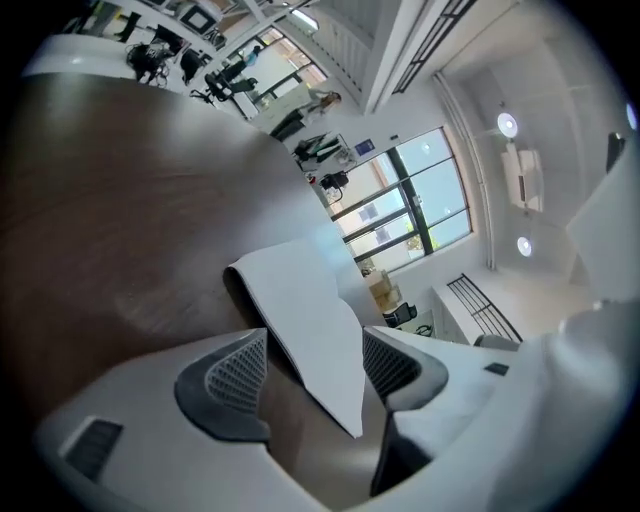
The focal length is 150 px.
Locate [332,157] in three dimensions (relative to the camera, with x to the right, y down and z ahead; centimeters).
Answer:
(34.5, -240.9, 329.6)

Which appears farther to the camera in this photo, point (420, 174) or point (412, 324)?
point (412, 324)

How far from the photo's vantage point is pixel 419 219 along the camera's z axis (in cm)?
410.5

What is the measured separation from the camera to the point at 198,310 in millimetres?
134

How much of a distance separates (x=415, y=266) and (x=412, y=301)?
1.524 meters

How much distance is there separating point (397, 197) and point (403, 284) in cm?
291.5

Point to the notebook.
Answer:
(299,310)

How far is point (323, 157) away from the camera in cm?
312.9

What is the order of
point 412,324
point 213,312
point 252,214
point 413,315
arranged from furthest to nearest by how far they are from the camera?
point 412,324 → point 413,315 → point 252,214 → point 213,312

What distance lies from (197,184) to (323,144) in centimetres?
381.6

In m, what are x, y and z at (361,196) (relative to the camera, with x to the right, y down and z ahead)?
(1.247, -1.724, 4.111)

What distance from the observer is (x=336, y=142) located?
3.052 meters

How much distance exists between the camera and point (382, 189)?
12.908 feet

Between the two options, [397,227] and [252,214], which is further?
[397,227]

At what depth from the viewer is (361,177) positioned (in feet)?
12.698

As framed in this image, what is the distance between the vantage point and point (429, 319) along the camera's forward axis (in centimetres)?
527.7

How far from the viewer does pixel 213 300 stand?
0.151m

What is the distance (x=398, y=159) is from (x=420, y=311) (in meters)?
5.497
